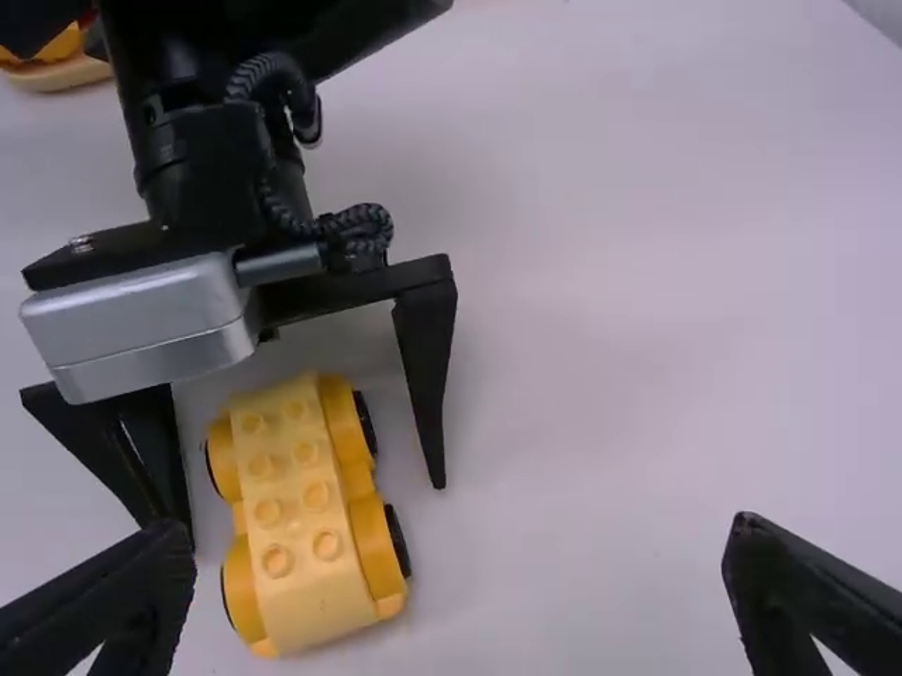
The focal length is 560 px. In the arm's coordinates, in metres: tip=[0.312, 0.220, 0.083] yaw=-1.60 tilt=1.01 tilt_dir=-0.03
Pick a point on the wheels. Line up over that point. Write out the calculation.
Wheels: pixel (241, 593)
Spot straight below the gripper: (459, 618)
Offset right in the image ≈ -0.069 m
Offset up in the image ≈ 0.004 m
Image right, in the arm's axes = (cos(yaw), sin(yaw)) = (cos(-1.60), sin(-1.60)) = (-0.029, -1.000)
Image up, in the arm's axes = (-sin(yaw), cos(yaw)) = (1.000, -0.029)
Move = offset right × image right + offset up × image up = -0.069 × (-0.029, -1.000) + 0.004 × (1.000, -0.029) = (0.006, 0.069) m
Goal = tip + move = (0.312, 0.220) + (0.006, 0.069) = (0.318, 0.289) m
Distance to move = √(0.006² + 0.069²) = 0.069 m
Already lined up (within 0.02 m)? 0.069 ≥ 0.02, so no
